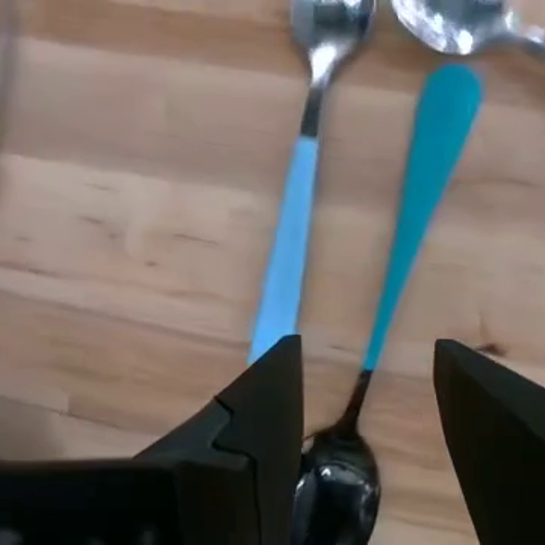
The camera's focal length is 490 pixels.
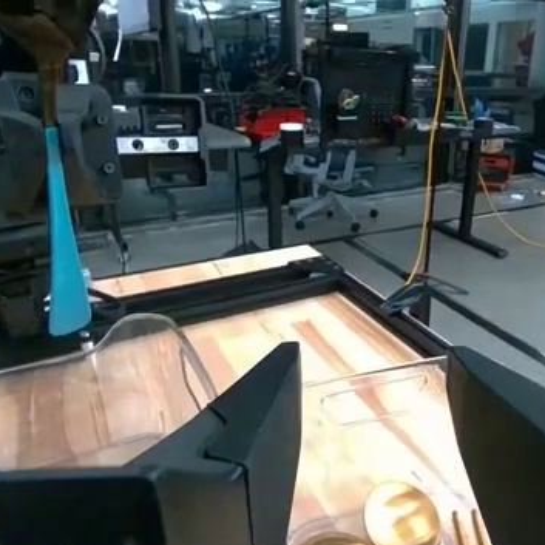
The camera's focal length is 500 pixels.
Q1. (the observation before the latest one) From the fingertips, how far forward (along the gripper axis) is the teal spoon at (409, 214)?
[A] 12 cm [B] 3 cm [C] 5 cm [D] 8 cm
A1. D

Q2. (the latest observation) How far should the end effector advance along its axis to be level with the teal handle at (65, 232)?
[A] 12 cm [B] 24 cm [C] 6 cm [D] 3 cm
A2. A

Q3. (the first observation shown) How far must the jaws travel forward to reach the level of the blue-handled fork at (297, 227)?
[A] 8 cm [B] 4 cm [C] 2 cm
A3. A

